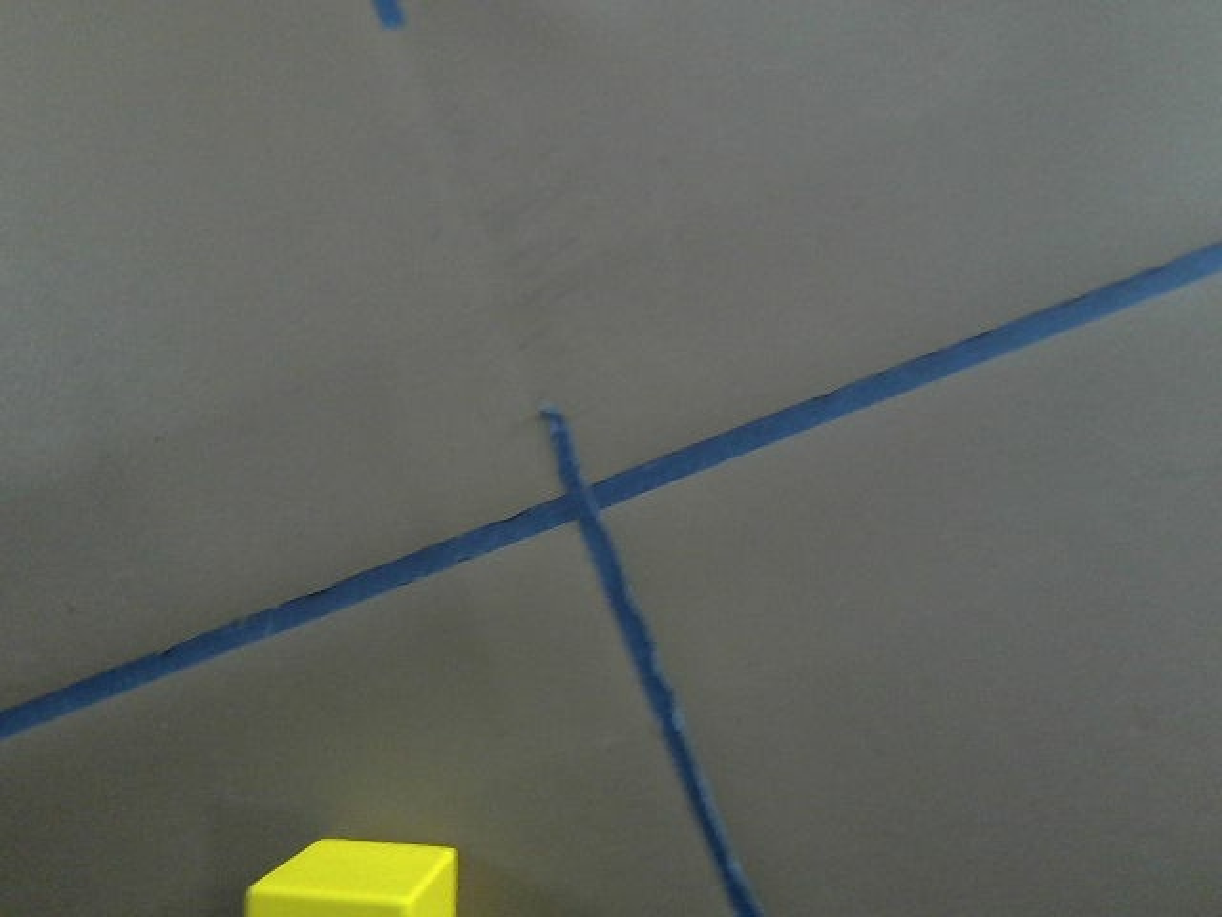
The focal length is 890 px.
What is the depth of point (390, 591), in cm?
31.7
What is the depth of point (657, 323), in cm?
32.0
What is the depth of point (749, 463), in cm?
31.0
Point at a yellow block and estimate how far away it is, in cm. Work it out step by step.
Location: (337, 877)
Endpoints: (264, 877), (455, 877)
Size in the image = 455 − 264 = 191 px
Physical size ≈ 5.9 cm
Depth = focal length × physical size / size in the image = 890 × 5.9 / 191 = 27.5 cm
